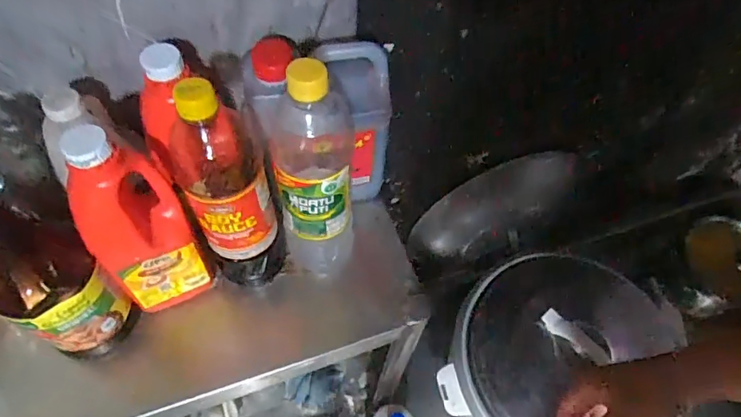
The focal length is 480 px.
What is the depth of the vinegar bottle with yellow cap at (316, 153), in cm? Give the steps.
Edges: (311, 57), (311, 271)
Physical size ≈ 21.7 cm
Size in pixels = 271 − 57 = 214 px
Depth = focal length × physical size / size in pixels = 480 × 21.7 / 214 = 48.7 cm
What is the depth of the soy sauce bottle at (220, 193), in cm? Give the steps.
Edges: (179, 80), (270, 280)
Physical size ≈ 21.5 cm
Size in pixels = √((270 − 179)² + (280 − 80)²) = 220 px
Depth = focal length × physical size / size in pixels = 480 × 21.5 / 220 = 46.9 cm
